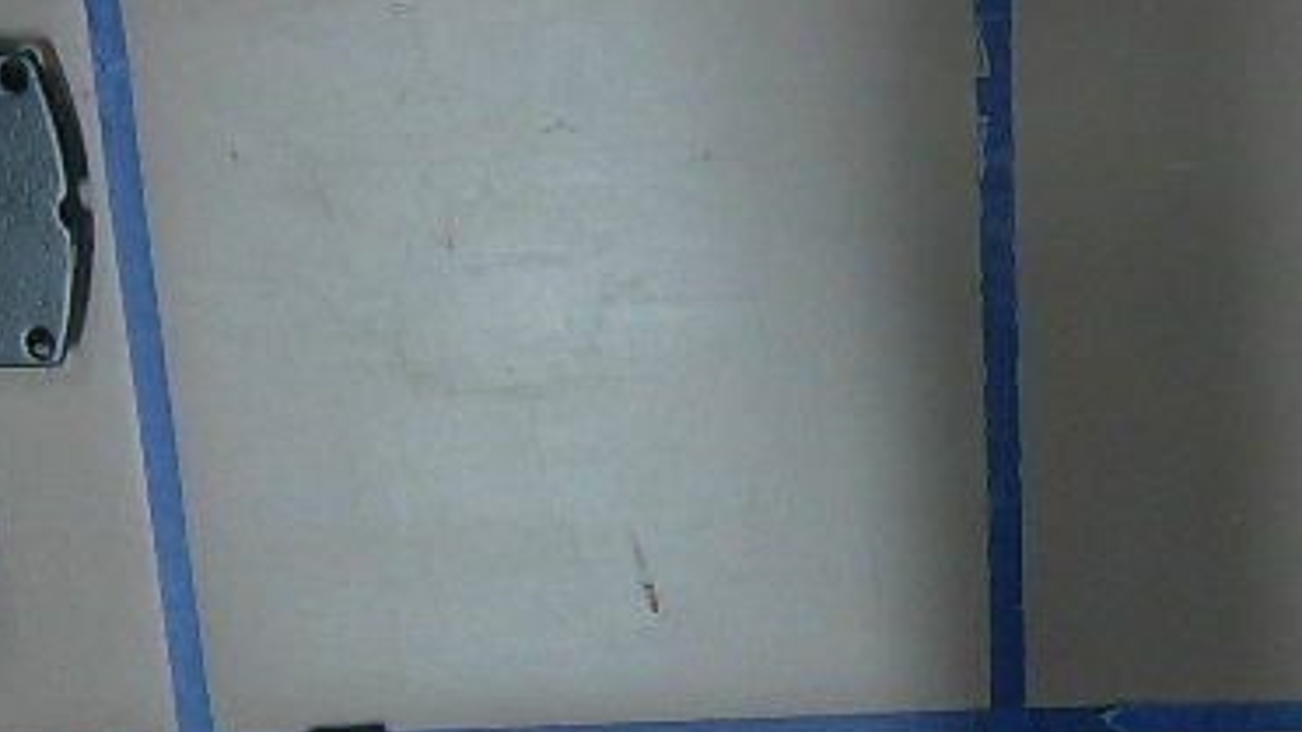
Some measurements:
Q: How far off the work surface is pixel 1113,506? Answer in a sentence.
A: Measured up from the work surface, pixel 1113,506 is at 0.0 inches.
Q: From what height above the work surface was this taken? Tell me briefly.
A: The camera is 17.2 inches above the work surface.
